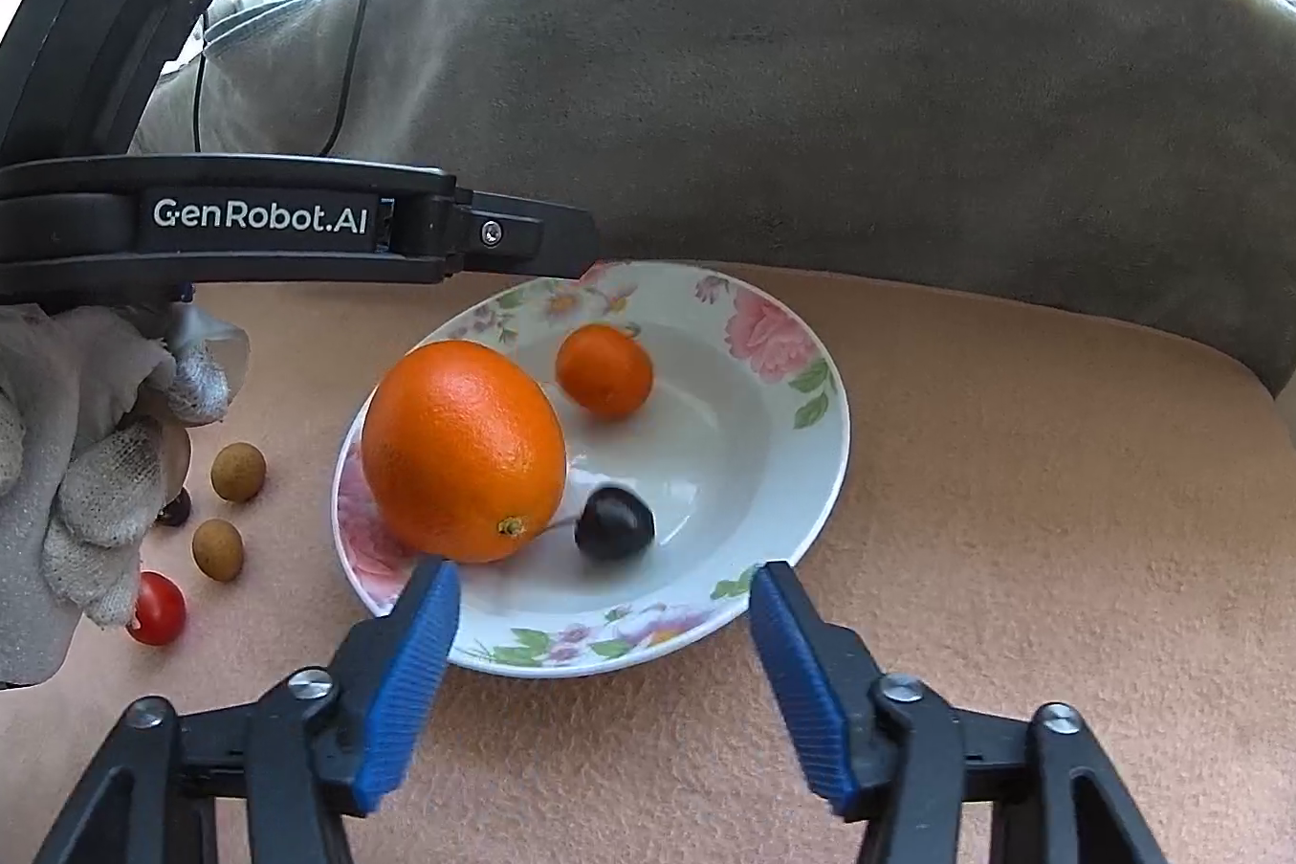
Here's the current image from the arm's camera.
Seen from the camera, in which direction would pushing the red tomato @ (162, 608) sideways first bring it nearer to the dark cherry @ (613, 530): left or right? right
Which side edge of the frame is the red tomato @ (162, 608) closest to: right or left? left
